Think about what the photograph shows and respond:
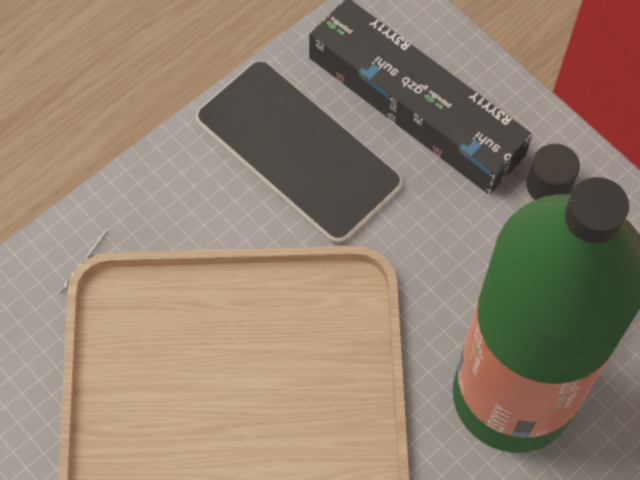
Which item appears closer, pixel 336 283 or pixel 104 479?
pixel 104 479

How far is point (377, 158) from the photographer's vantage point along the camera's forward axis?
102.2 centimetres

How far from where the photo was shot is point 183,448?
93.3 centimetres

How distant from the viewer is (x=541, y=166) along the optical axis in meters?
0.987

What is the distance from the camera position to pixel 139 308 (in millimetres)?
975

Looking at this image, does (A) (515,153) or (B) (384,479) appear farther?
(A) (515,153)

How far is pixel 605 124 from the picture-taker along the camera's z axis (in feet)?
5.731

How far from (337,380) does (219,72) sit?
1.107 metres

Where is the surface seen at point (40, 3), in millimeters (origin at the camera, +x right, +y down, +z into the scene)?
(-428, -362, 2039)

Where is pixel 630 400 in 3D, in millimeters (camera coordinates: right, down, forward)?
(222, 115, 952)

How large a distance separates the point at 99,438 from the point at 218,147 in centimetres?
24.5

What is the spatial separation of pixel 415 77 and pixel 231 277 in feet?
0.682

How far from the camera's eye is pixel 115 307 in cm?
97.6

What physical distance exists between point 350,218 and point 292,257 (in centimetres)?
5.5

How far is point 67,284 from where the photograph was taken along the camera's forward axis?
0.984 m

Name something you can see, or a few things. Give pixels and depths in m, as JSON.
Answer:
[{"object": "bottle", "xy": [548, 315], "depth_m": 0.718}]

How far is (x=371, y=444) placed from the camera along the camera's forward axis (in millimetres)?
935
